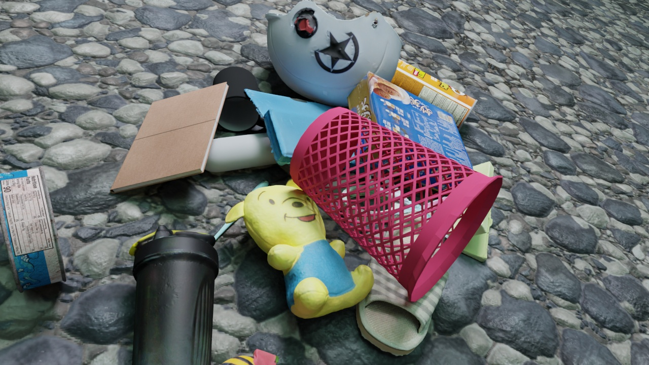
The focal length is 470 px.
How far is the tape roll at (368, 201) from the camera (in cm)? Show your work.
Endpoints: (341, 198), (401, 201)
Real size ≈ 9.7 cm
Size in pixels = √((401 - 341)² + (201 - 198)²) = 60 px
Distance from the camera = focal length × real size / size in pixels = 470 × 9.7 / 60 = 76.0 cm
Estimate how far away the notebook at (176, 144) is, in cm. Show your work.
Endpoints: (111, 192), (227, 84)
Real size ≈ 23.9 cm
Size in pixels = √((227 - 111)² + (192 - 84)²) = 158 px
Distance from the camera = focal length × real size / size in pixels = 470 × 23.9 / 158 = 71.1 cm
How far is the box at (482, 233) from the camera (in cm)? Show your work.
Endpoints: (487, 161), (475, 259)
Real size ≈ 17.0 cm
Size in pixels = √((487 - 475)² + (259 - 161)²) = 99 px
Distance from the camera = focal length × real size / size in pixels = 470 × 17.0 / 99 = 80.7 cm
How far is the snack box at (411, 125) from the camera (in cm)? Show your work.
Endpoints: (348, 97), (467, 155)
Real size ≈ 22.9 cm
Size in pixels = √((467 - 348)² + (155 - 97)²) = 132 px
Distance from the camera = focal length × real size / size in pixels = 470 × 22.9 / 132 = 81.5 cm
